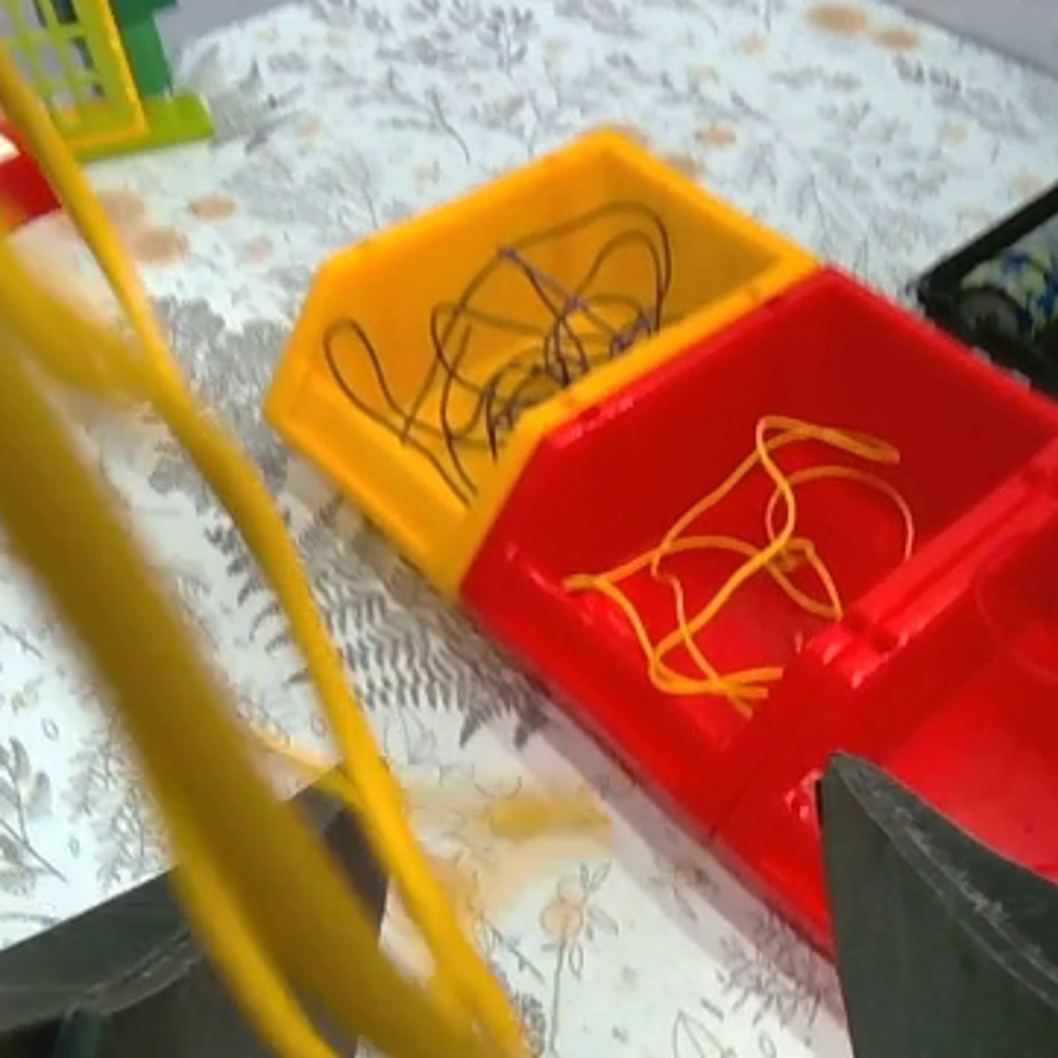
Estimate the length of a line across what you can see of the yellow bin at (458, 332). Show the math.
Actual span ~ 18.2 cm
Edge pixels: (334, 479), (671, 170)
Span in pixels = sqrt((671 - 334)**2 + (479 - 170)**2) = 457 px
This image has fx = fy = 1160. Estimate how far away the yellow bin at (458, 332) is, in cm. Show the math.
Distance = focal length * actual span / span in pixels = 1160 * 18.2 / 457 = 46.2 cm
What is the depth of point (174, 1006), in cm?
7.5
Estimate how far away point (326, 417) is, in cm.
42.1
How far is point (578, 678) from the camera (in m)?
0.364
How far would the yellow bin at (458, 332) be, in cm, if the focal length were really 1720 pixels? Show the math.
Distance = focal length * actual span / span in pixels = 1720 * 18.2 / 457 = 68.5 cm
